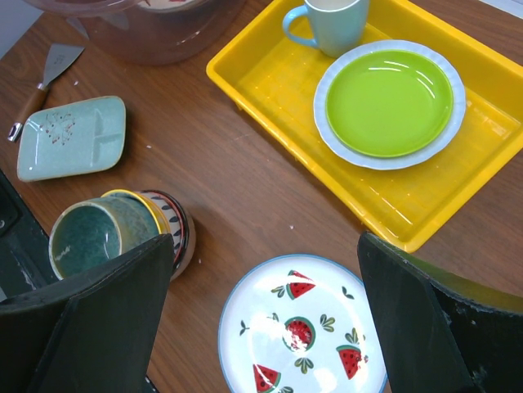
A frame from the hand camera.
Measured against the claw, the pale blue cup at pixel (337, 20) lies right.
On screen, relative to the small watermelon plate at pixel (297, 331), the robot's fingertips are higher.
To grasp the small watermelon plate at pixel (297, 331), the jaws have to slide right.
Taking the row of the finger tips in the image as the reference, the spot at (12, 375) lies below it.
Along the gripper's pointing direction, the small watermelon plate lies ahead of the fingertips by 2 inches.
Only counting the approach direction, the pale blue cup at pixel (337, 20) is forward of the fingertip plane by 14 inches.
